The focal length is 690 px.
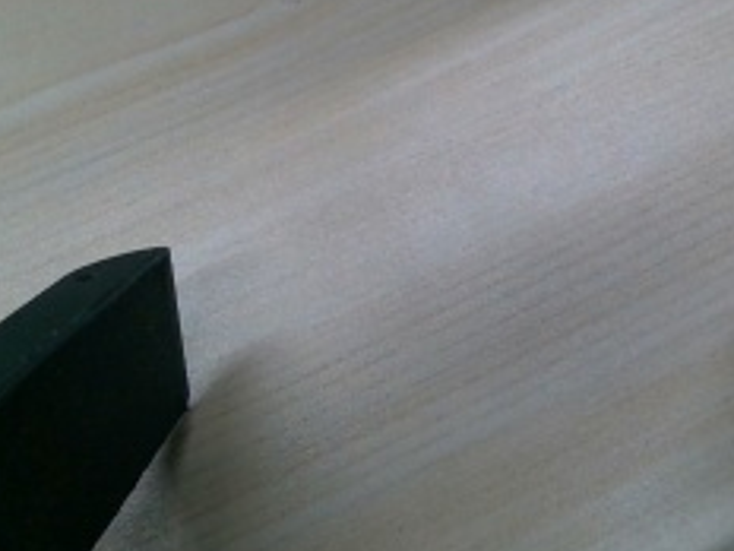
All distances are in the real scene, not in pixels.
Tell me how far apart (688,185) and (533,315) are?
0.05 m

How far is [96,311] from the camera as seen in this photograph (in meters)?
0.08

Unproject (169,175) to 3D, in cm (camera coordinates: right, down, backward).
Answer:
(-4.5, -2.3, -16.5)

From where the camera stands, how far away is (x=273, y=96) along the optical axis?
0.559 ft

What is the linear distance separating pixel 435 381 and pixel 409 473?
0.72 inches

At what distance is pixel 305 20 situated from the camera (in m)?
0.18

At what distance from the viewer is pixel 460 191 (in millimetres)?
154

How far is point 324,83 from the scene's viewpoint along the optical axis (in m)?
0.17

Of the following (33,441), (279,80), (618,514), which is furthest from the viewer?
(279,80)

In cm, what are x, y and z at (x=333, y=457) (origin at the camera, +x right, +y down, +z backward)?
(-0.6, 3.5, -13.6)

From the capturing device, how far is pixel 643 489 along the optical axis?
12.5cm

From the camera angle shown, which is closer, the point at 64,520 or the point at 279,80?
the point at 64,520

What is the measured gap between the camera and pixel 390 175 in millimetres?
158

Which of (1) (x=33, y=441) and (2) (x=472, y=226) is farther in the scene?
(2) (x=472, y=226)

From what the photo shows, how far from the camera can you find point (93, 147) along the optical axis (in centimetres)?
17.1

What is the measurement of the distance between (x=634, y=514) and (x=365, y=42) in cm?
12.5

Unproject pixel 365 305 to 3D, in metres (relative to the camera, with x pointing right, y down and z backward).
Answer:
(0.000, 0.006, -0.147)

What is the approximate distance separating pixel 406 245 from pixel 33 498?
92mm

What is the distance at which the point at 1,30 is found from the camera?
18.9 centimetres

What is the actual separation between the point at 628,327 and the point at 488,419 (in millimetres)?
35

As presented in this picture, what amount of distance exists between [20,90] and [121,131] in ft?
0.10

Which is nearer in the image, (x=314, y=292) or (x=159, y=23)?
(x=314, y=292)

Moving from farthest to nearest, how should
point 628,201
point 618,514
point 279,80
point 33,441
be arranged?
point 279,80
point 628,201
point 618,514
point 33,441
